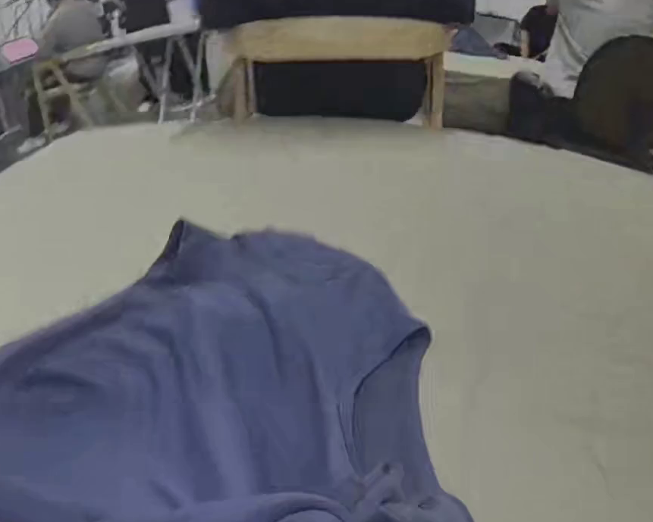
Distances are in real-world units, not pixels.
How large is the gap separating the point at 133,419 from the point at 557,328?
365mm

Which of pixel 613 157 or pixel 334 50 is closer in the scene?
pixel 334 50

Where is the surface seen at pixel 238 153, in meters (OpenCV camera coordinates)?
(-0.158, -0.197, 0.765)

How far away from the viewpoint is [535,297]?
405 millimetres

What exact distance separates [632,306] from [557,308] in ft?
0.342

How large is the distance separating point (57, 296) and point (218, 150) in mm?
440

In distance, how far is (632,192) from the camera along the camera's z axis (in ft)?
2.243

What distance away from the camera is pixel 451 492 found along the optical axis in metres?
0.237

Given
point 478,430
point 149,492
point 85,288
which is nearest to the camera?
point 149,492

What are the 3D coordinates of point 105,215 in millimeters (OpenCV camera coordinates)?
(-323, -79, 586)

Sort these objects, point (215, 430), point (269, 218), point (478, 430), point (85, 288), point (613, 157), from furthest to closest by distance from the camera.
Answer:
point (613, 157), point (269, 218), point (85, 288), point (478, 430), point (215, 430)

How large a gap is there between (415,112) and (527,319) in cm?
84.0

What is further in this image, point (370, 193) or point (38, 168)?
point (38, 168)

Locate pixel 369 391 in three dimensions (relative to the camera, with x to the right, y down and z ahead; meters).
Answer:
(0.029, 0.088, 0.281)

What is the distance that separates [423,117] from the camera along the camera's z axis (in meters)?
1.105

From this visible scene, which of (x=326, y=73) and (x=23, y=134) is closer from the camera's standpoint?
(x=326, y=73)

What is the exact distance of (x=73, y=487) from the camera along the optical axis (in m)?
0.194

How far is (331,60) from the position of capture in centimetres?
91.3

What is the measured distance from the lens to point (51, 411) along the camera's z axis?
0.245 metres

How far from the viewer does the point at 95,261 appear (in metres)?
0.483

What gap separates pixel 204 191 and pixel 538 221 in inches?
18.69

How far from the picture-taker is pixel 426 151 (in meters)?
0.760

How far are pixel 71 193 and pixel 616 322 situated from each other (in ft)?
2.702
